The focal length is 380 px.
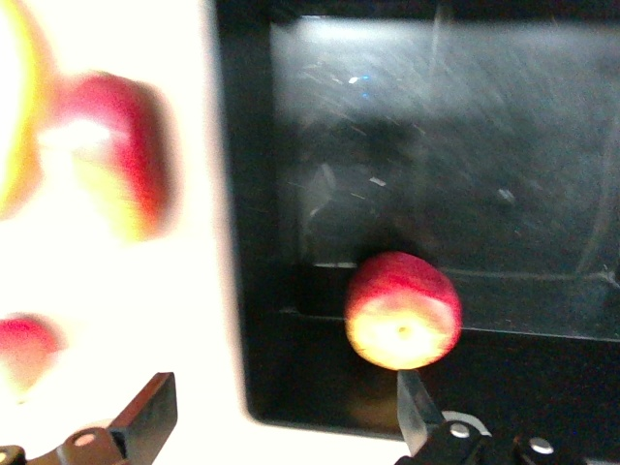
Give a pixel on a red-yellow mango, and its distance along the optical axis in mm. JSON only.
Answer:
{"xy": [122, 154], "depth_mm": 222}

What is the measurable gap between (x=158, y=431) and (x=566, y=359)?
0.879 feet

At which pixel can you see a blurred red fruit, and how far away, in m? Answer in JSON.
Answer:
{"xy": [25, 349], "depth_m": 0.328}

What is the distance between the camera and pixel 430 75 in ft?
0.729

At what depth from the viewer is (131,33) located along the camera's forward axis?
0.774 ft

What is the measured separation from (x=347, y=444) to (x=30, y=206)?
1.167 ft

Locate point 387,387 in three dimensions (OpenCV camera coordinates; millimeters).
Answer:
(49, 99, 245)

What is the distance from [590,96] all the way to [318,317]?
23.3 centimetres

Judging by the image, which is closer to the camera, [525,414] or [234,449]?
[525,414]

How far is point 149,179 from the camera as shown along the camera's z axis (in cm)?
24.3

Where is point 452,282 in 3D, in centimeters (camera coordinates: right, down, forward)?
(10.3, 3.4, 27.6)

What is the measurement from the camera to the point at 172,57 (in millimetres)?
239

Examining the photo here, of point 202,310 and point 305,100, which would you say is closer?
point 305,100

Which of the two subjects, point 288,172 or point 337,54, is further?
point 288,172

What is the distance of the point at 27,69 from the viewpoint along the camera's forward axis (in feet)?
0.797

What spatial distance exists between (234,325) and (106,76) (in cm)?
16.6

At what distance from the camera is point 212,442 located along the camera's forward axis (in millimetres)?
396

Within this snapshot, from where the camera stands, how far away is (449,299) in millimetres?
233

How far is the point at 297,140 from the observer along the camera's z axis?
0.249 m
